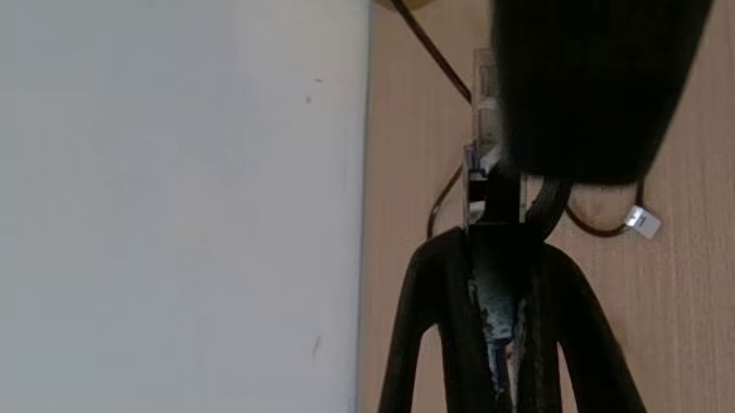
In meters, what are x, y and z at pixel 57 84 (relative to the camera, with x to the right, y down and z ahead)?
(-0.166, -0.064, 0.459)

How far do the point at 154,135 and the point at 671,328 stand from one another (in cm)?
30.5

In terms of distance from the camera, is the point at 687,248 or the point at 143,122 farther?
the point at 143,122

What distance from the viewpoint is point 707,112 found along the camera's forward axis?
1.283 feet

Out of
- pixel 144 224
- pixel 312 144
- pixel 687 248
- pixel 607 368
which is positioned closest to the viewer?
pixel 607 368

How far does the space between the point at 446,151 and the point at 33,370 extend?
0.895ft

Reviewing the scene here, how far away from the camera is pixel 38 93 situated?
0.452 meters

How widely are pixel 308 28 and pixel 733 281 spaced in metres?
0.340

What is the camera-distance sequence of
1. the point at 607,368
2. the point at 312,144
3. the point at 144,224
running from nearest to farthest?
the point at 607,368 → the point at 144,224 → the point at 312,144

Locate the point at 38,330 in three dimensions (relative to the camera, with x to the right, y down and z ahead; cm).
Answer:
(-16.7, 6.4, 42.1)

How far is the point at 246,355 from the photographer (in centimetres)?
49.3

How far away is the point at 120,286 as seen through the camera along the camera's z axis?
454 millimetres

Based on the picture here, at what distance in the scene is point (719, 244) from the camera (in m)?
0.369

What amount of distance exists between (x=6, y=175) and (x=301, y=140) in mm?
190

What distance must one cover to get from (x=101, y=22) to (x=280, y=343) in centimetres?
21.2

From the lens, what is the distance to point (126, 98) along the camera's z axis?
1.585 feet

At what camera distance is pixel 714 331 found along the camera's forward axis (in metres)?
0.361

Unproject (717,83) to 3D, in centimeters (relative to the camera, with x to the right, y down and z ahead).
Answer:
(16.7, -5.8, 39.0)

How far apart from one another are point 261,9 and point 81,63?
0.135 meters

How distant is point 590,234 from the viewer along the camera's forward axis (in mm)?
427

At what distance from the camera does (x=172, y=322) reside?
468 millimetres

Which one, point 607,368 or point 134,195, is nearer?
point 607,368

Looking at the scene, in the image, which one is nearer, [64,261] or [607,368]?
[607,368]
